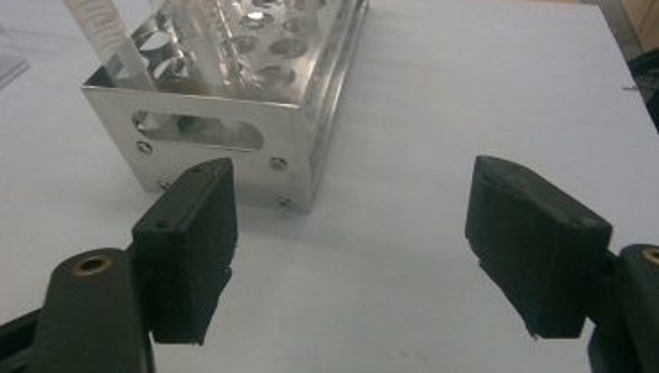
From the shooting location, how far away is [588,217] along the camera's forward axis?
0.072 meters

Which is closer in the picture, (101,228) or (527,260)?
(527,260)

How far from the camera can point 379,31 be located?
1.110 feet

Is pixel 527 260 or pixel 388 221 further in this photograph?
pixel 388 221

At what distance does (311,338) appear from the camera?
17.0 centimetres

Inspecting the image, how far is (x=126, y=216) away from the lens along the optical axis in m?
0.216

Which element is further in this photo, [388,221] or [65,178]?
[65,178]

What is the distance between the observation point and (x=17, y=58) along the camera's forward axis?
31.5 centimetres

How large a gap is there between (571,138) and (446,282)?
0.138m

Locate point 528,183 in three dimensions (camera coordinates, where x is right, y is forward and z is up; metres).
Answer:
(0.044, 0.086, 0.001)

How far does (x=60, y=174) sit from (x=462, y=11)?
346 mm

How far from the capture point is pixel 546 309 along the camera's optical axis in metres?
0.075

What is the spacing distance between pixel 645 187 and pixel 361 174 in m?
0.159

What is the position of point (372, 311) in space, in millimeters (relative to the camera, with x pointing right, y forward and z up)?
(20, 177, -57)

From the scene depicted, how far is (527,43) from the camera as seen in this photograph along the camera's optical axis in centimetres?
31.9

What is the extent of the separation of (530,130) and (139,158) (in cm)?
23.6

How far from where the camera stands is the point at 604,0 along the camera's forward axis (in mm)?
1795
